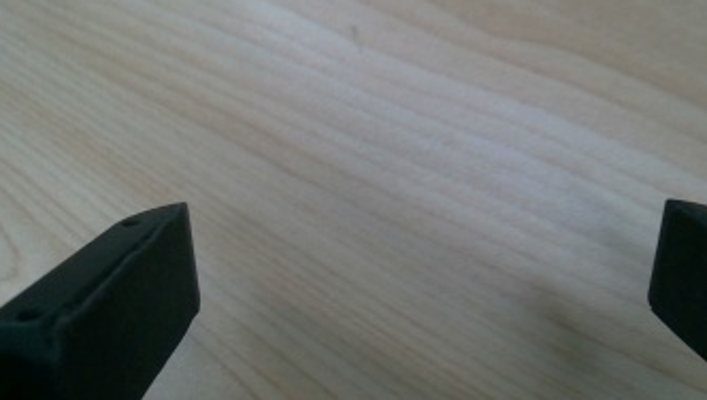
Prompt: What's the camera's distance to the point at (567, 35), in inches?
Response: roughly 5.3 inches

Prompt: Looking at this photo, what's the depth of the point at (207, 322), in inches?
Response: roughly 4.5 inches

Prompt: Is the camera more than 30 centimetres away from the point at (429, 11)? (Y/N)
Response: N

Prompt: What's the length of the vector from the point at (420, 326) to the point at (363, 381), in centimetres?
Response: roughly 1.8 centimetres

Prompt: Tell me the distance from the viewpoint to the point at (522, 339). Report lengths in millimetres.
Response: roughly 110 millimetres

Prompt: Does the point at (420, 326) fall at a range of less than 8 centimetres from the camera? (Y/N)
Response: N

